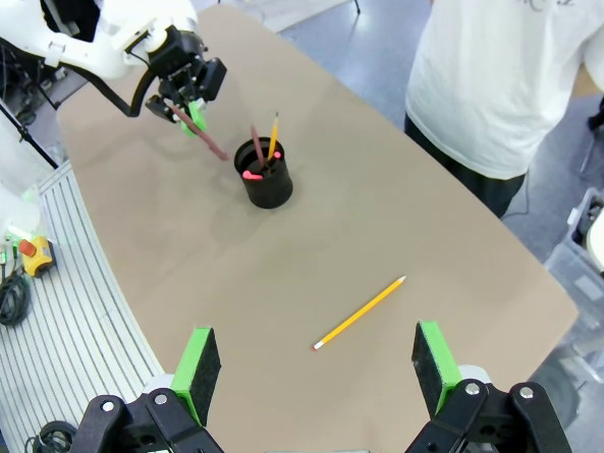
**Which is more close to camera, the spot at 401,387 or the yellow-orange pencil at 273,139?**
The spot at 401,387.

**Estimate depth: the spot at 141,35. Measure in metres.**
0.445 m.

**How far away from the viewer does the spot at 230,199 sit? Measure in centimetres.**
66.1 cm.

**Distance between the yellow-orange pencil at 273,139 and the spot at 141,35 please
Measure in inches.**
10.4 in.

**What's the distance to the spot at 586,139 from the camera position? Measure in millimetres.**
1662 mm.

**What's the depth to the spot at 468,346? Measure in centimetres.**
50.2 cm.

